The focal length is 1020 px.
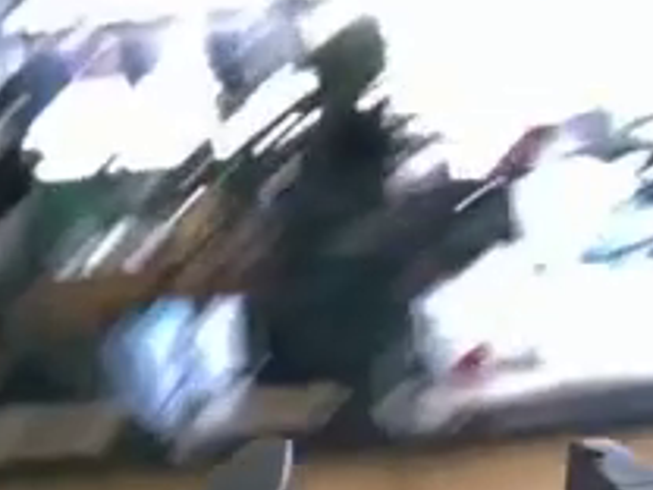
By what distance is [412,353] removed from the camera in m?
0.78

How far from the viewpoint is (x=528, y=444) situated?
766mm

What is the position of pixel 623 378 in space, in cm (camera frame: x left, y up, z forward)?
(-24.3, -11.0, 82.5)

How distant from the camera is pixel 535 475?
701 mm

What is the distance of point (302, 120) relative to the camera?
0.67 meters

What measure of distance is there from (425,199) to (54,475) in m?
0.39

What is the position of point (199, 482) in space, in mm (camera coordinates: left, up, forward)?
(95, -178, 759)

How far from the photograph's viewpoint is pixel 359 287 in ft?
2.09

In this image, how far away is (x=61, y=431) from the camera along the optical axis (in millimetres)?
827

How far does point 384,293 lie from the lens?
2.100ft

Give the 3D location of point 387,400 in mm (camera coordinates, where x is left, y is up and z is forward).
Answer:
(-47, -119, 772)

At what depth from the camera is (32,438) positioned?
32.70 inches

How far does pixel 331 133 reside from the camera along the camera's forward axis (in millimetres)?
653
